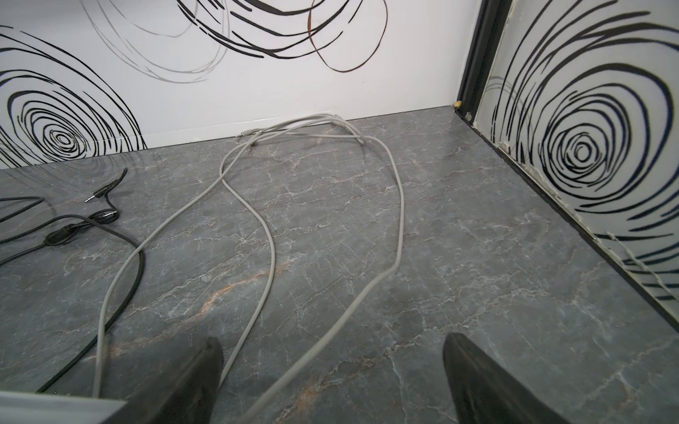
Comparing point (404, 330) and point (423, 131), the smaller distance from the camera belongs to point (404, 330).
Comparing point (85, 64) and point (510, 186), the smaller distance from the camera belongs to point (510, 186).
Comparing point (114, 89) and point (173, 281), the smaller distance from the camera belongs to point (173, 281).
